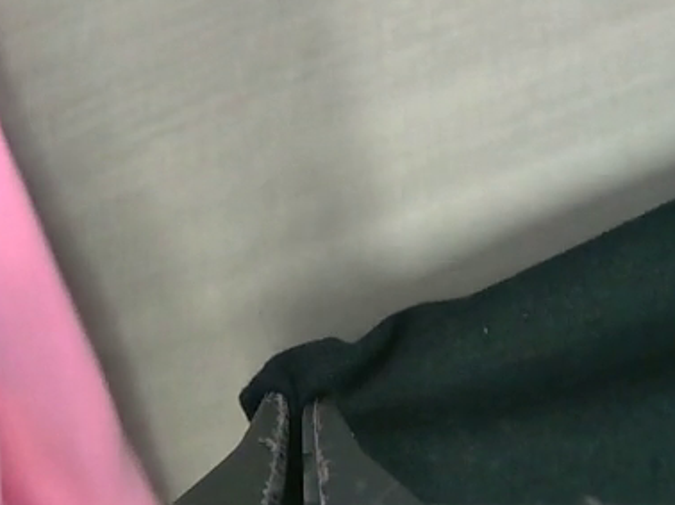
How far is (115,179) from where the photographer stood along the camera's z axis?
17.8 cm

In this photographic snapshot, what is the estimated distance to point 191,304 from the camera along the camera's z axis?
0.587ft

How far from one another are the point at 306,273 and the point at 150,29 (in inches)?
2.79

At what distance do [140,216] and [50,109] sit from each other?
3.5cm

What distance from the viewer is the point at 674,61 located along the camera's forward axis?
0.551ft

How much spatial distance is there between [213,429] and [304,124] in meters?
0.082

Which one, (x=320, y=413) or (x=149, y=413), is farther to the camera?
(x=149, y=413)

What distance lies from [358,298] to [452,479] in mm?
49

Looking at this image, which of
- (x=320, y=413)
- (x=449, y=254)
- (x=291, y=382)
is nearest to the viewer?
(x=320, y=413)

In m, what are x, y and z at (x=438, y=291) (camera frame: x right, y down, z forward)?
(0.025, 0.010, 0.174)

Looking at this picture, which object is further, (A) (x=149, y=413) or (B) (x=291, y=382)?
(A) (x=149, y=413)

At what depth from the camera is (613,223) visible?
172 mm

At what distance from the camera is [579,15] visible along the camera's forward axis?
169 mm

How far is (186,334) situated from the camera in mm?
180

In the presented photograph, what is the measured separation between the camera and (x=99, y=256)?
7.07 inches

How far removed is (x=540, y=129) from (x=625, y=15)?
32mm

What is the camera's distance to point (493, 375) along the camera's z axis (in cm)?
15.8

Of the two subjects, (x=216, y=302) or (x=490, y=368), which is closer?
(x=490, y=368)

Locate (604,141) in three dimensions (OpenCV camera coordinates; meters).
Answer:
(0.063, -0.026, 0.170)

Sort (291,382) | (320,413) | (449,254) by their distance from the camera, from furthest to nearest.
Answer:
(449,254)
(291,382)
(320,413)

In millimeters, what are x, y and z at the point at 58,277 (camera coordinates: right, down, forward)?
(-70, 6, 173)

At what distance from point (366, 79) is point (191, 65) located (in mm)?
43

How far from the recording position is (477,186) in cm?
17.2
